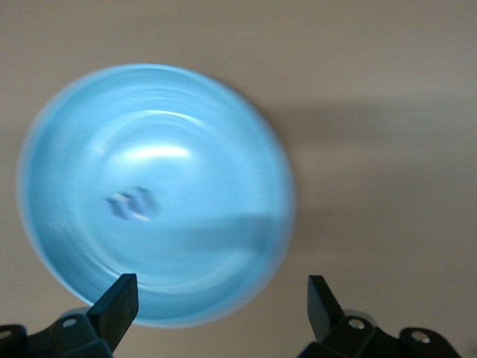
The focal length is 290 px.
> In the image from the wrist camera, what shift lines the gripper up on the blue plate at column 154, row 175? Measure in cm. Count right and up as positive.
[-5.7, +6.2]
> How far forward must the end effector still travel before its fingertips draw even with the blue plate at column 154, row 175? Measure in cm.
6.7
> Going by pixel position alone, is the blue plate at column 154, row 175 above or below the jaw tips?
above
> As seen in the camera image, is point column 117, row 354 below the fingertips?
yes
